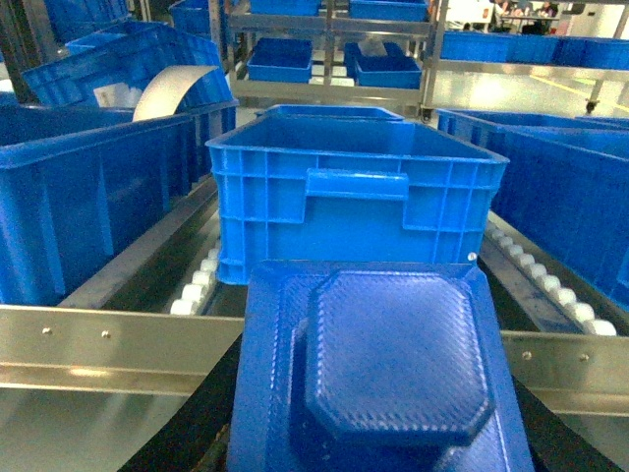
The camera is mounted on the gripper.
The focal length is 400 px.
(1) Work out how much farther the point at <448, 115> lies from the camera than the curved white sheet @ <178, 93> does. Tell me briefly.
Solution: Just about 35.1 cm.
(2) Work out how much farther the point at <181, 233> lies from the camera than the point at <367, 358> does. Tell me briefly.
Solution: Just about 53.0 cm.
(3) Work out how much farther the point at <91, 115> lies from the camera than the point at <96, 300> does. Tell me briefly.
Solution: Just about 36.1 cm.
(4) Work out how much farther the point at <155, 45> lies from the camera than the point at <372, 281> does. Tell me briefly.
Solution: Just about 69.3 cm.
